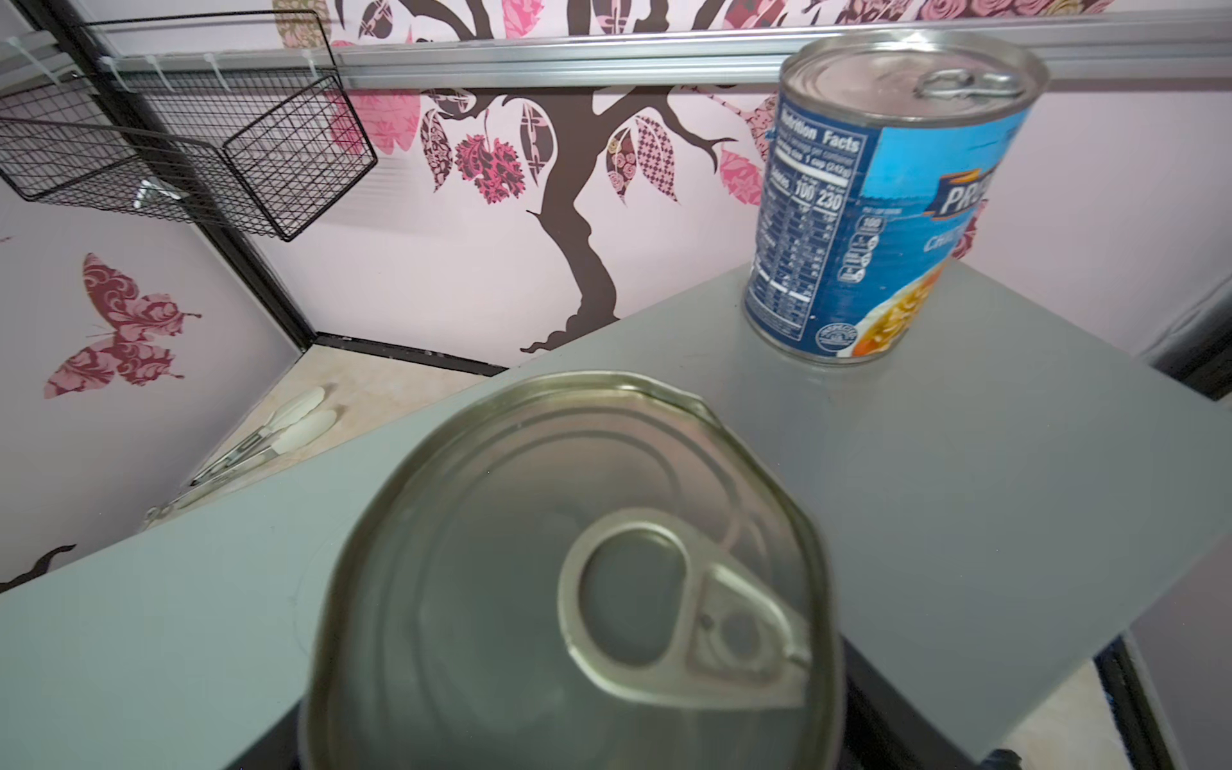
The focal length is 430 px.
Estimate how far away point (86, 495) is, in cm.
58.3
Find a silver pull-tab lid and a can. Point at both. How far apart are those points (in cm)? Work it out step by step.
Silver pull-tab lid: at (947, 84), depth: about 15.2 cm
Can: at (900, 105), depth: about 14.4 cm
Offset in the image plane: about 2.5 cm
Depth offset = 15.2 - 14.4 = 0.8 cm
Straight-line distance = sqrt(offset in the image plane^2 + depth offset^2) = sqrt(2.5^2 + 0.8^2) = 2.6 cm
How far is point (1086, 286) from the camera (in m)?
0.42
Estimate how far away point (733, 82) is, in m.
0.35
